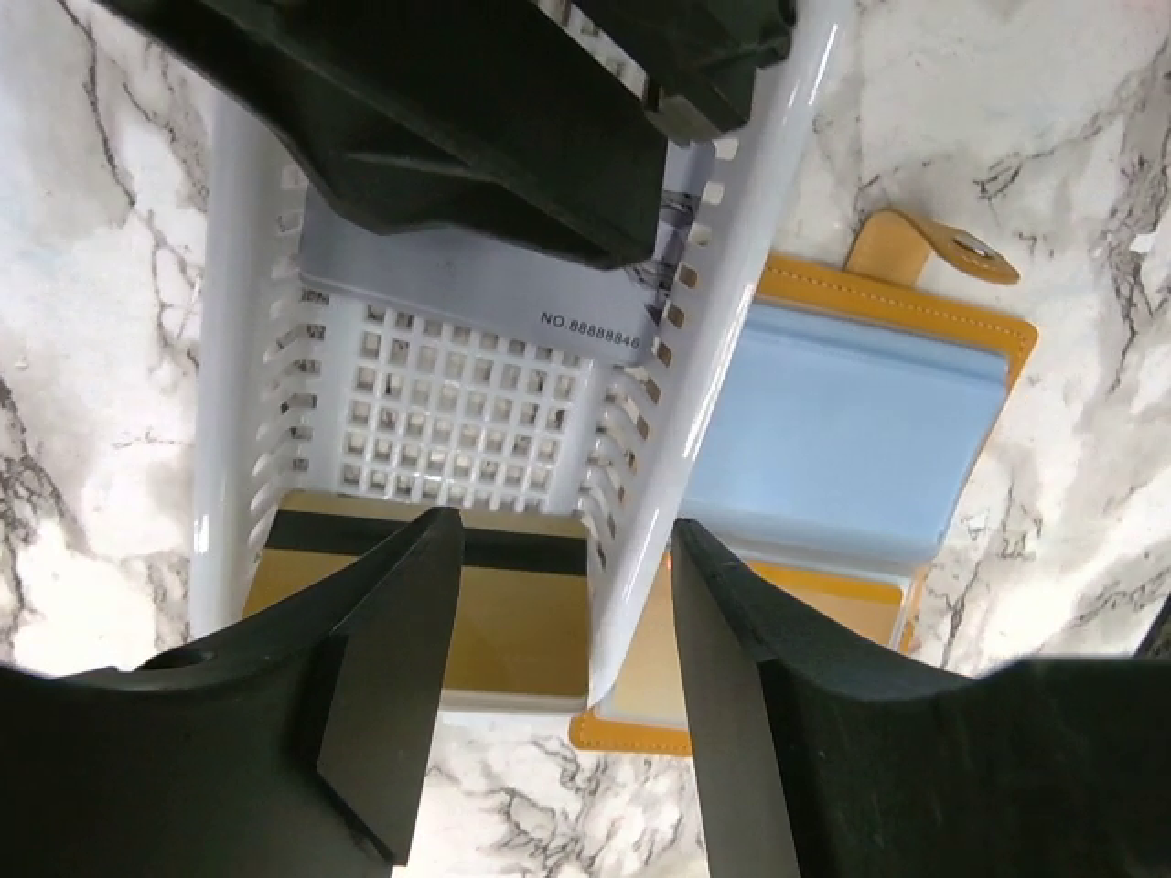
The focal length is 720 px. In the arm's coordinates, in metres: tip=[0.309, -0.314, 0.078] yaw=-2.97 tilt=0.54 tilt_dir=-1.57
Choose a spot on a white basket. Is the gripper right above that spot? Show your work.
White basket: pixel (326, 394)
Where the gripper would land: (547, 446)
Error right in the picture ≈ -0.060 m
Error up in the picture ≈ 0.017 m
Picture right, in the arm's axes = (cos(yaw), sin(yaw)) = (cos(-2.97), sin(-2.97)) = (-0.985, -0.171)
Picture up, in the arm's axes = (-sin(yaw), cos(yaw)) = (0.171, -0.985)
Move = error right * picture right + error up * picture up = -0.060 * (-0.985, -0.171) + 0.017 * (0.171, -0.985) = (0.062, -0.006) m
Goal = tip + move = (0.309, -0.314) + (0.062, -0.006) = (0.371, -0.320) m
Distance to move = sqrt(0.062^2 + (-0.006)^2) = 0.062 m
Lined up (within 0.02 m)? 0.062 >= 0.02, so no
